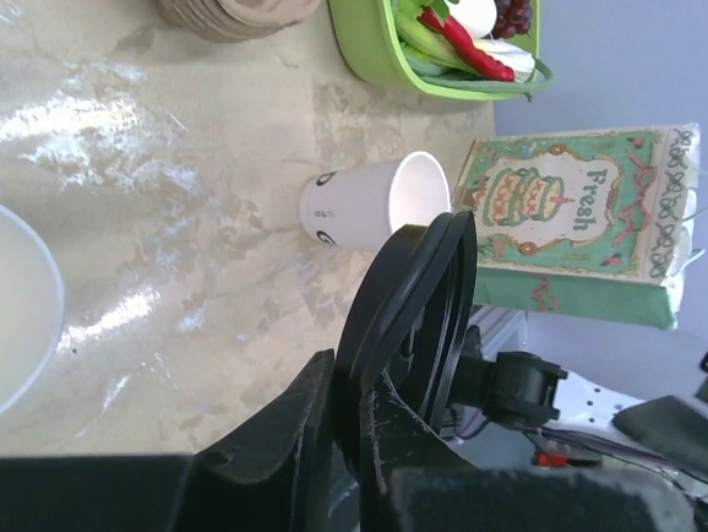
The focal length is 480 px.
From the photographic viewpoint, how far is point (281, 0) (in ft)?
0.968

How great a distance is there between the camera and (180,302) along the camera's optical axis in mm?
346

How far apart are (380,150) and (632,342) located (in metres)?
0.555

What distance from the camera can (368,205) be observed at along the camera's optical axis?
0.365m

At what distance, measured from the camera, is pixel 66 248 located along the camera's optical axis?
0.943ft

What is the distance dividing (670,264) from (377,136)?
317 millimetres

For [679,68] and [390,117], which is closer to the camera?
[390,117]

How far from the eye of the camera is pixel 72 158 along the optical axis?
288mm

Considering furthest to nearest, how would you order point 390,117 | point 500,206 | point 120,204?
point 500,206 > point 390,117 > point 120,204

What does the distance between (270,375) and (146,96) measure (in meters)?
0.235

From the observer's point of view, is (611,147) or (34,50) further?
(611,147)

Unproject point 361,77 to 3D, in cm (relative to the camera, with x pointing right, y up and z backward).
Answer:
(0.8, 18.1, -46.4)

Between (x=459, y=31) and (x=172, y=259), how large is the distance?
1.111 ft

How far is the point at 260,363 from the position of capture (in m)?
0.406

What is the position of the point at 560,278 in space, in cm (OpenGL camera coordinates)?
(22.9, -1.4, -51.9)

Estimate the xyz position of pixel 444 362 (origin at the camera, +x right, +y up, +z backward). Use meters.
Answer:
(0.035, -0.038, -0.185)

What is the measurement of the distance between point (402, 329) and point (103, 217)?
248mm

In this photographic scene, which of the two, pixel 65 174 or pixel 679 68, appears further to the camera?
pixel 679 68

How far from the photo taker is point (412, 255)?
0.443 feet

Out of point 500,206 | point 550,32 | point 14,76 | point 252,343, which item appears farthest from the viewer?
point 550,32

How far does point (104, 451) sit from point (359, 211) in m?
0.240

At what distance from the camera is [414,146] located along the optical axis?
56.4cm

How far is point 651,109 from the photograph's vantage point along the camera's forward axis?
25.37 inches
